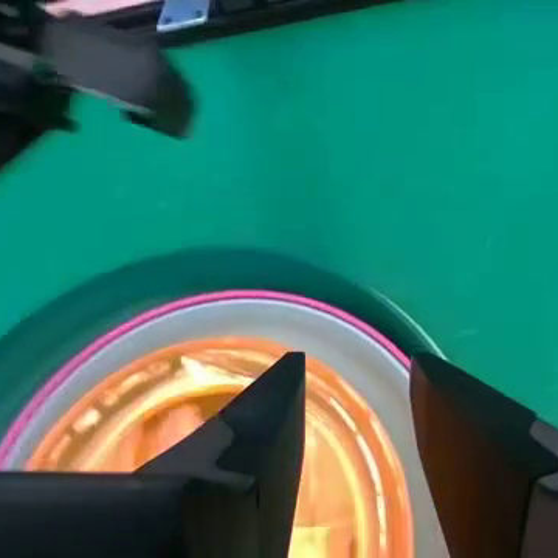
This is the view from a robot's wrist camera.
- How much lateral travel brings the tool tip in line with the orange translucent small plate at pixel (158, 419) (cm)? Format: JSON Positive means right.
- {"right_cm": -7.5}
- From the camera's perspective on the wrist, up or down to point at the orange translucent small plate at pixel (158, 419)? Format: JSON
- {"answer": "down"}
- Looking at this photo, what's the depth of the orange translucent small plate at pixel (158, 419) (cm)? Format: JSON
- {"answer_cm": 21.3}
